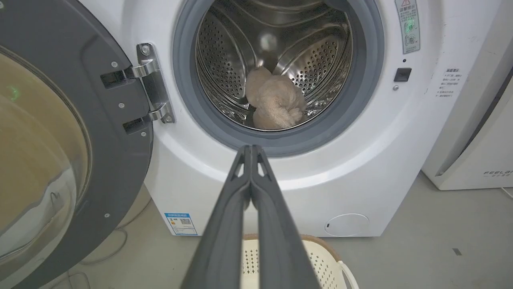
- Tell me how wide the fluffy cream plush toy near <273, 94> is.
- 0.139 metres.
